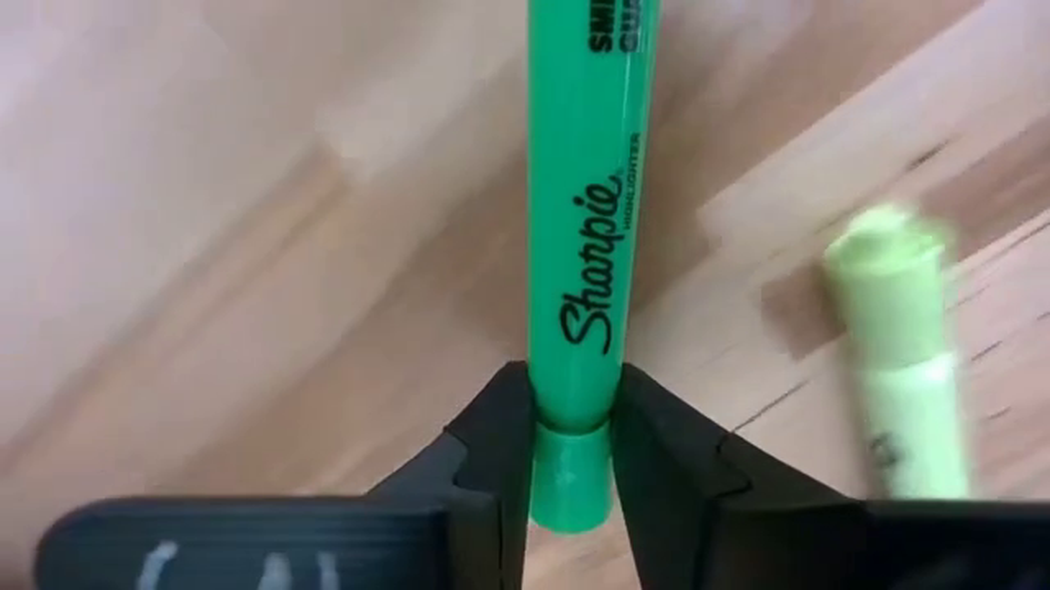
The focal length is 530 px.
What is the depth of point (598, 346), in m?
0.089
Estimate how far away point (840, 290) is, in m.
0.105
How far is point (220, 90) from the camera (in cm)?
9.8
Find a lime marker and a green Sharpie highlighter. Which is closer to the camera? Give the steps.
Lime marker: pixel (898, 361), depth: about 10.5 cm
Green Sharpie highlighter: pixel (578, 246), depth: about 8.1 cm
Comparison: 8.1 < 10.5
Answer: green Sharpie highlighter
